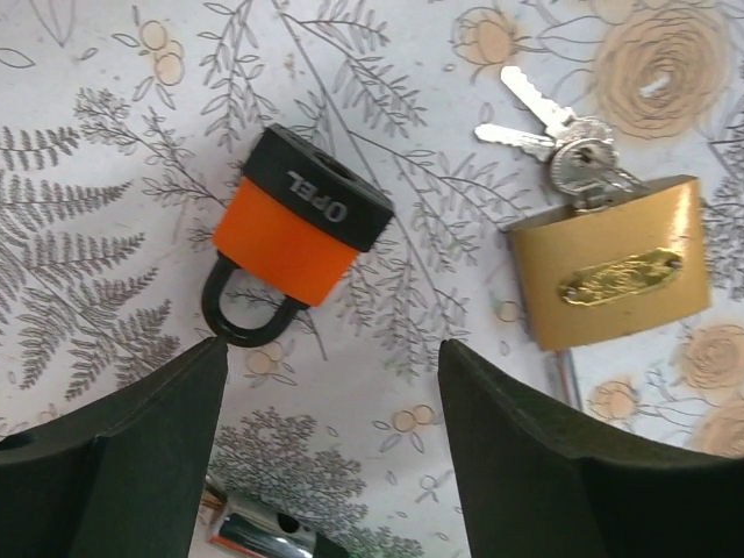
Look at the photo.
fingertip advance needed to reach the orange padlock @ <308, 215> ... 2.7cm.
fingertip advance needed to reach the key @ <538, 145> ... 5.7cm.
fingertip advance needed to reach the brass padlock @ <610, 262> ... 2.5cm.
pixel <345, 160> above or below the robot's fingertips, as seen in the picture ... Above.
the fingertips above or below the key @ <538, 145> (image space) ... Below.
